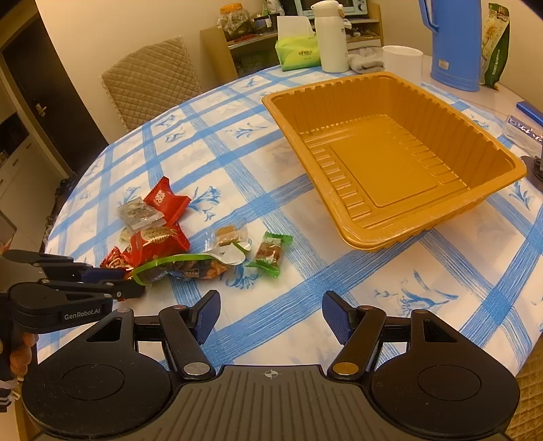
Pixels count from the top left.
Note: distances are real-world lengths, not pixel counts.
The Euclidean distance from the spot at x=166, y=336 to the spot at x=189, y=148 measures 0.397 meters.
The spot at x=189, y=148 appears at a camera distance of 0.407 meters.
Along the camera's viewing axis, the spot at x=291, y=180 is 0.294 meters out.
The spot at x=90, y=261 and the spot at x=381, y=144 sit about 0.437 meters from each other.
